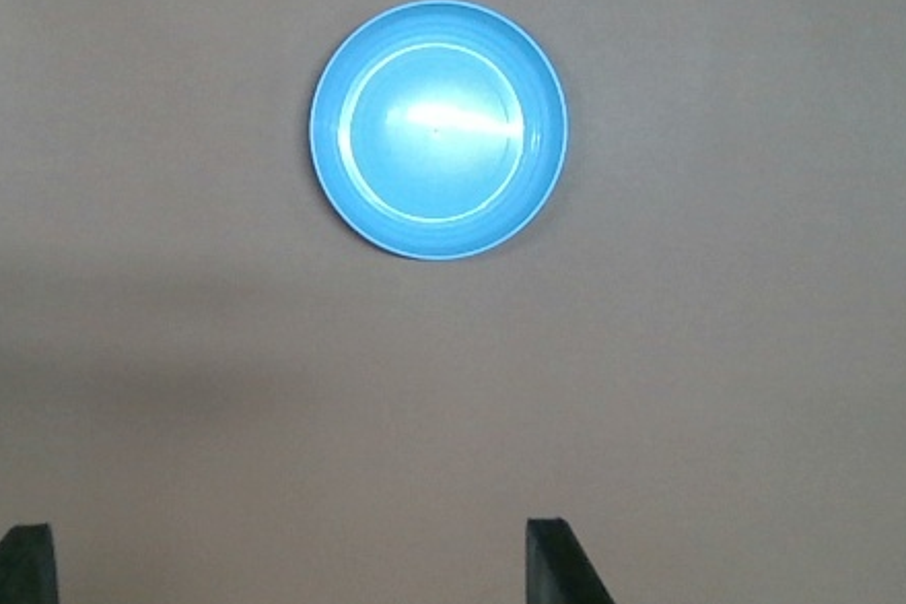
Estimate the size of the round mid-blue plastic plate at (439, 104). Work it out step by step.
True size ≈ 19.8 cm
Edge pixels: (309, 129), (567, 129)
Apparent size = 567 - 309 = 258 px
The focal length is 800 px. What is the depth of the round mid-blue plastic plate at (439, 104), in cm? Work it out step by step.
Distance from the camera = focal length × true size / apparent size = 800 × 19.8 / 258 = 61.4 cm
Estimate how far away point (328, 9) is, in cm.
62.6
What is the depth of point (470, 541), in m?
0.663
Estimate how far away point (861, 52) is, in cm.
62.8
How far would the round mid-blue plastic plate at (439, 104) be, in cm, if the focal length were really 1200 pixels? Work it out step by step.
Distance from the camera = focal length × true size / apparent size = 1200 × 19.8 / 258 = 92.1 cm
